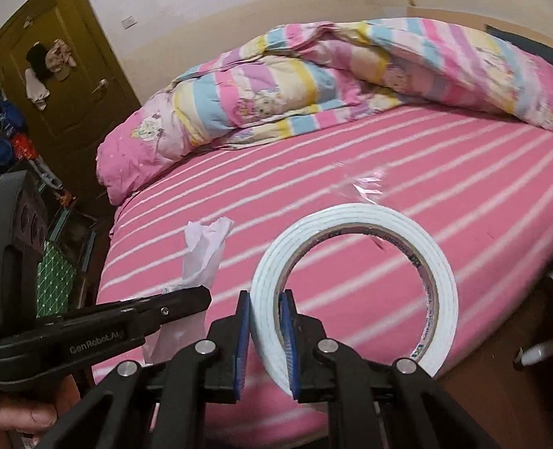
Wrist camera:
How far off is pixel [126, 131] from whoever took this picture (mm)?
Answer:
676
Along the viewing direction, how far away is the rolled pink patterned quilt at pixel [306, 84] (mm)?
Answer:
619
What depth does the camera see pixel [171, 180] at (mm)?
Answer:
669
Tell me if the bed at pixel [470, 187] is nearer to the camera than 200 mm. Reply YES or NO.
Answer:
NO
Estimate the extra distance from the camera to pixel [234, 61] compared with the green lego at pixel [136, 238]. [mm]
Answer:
not in the image
